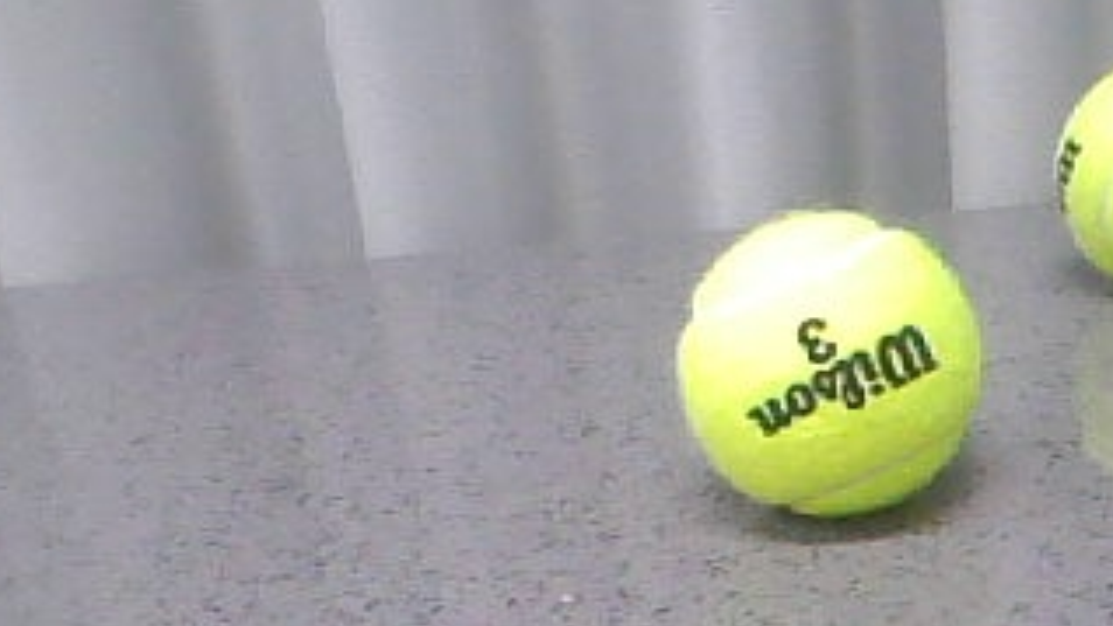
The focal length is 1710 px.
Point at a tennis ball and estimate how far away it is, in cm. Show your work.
Pixel: (827, 361)
Edges: (677, 363), (981, 363)
Span in pixels = 981 − 677 = 304 px
Actual span ≈ 6.7 cm
Depth = focal length × actual span / span in pixels = 1710 × 6.7 / 304 = 37.7 cm
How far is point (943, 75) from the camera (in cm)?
65.0
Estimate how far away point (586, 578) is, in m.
0.380
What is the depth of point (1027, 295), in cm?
54.4
